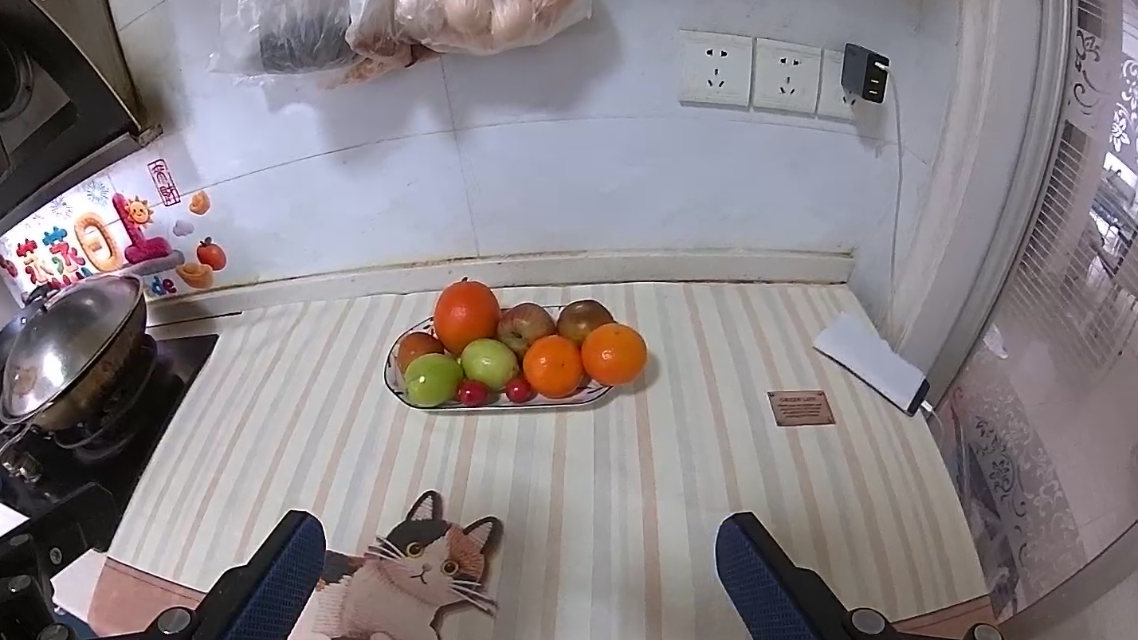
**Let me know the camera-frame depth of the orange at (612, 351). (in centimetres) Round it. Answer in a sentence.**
From the viewpoint of this photo, the orange at (612, 351) is 47 centimetres away.

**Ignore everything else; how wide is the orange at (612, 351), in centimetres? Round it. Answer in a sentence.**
Width-wise, the orange at (612, 351) comes in at 6 centimetres.

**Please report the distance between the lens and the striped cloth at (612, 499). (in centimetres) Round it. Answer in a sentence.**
The estimated depth of the striped cloth at (612, 499) from the camera is 44 centimetres.

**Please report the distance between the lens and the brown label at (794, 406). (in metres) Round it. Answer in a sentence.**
From where the picture was taken, the brown label at (794, 406) is about 0.48 metres away.

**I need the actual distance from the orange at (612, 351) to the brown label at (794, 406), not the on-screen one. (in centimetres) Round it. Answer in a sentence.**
Going straight from the orange at (612, 351) to the brown label at (794, 406) covers 22 centimetres.

